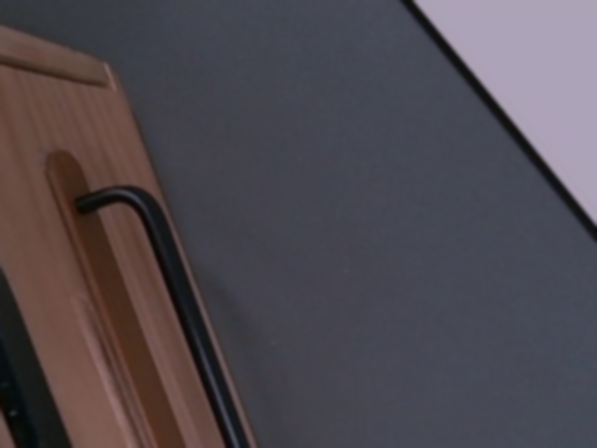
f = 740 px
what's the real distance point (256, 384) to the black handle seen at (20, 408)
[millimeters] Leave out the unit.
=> 290
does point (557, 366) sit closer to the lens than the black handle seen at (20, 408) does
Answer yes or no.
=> No.
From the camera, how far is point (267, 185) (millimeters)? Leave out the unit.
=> 422
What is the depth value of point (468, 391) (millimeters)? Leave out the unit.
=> 421
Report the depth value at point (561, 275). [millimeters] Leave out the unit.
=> 410
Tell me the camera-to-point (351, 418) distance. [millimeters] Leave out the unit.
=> 430
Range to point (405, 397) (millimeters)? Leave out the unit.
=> 425
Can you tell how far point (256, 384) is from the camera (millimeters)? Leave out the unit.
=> 434
